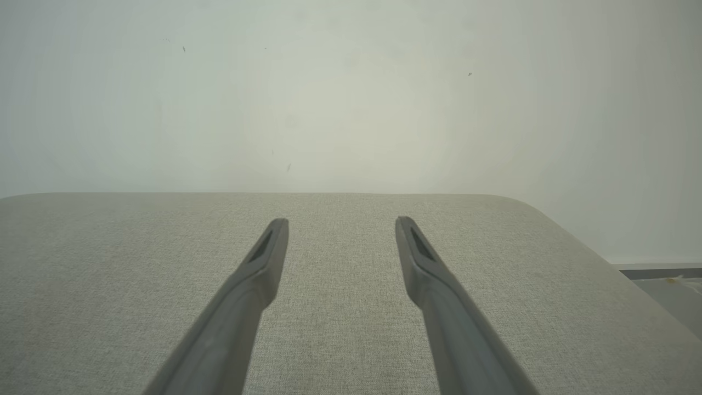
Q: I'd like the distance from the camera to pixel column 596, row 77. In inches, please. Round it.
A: 21 in
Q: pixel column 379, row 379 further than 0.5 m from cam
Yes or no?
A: No
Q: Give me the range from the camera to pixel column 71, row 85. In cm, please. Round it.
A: 54 cm
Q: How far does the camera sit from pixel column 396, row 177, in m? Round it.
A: 0.62 m
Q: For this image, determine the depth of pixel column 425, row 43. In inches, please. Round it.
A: 20 in
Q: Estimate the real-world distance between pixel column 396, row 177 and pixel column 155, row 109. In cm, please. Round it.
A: 54 cm
